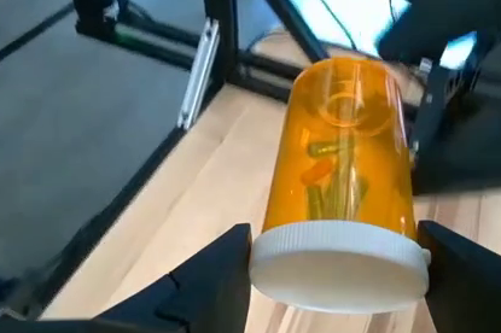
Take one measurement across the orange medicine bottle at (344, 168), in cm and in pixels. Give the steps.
Actual size ≈ 7.8 cm
Opposite edges: (337, 311), (350, 58)
Size in pixels = √((350 - 337)² + (311 - 58)²) = 253 px
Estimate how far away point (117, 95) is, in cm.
169.1
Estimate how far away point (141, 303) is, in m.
0.063
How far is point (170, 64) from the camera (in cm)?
62.9
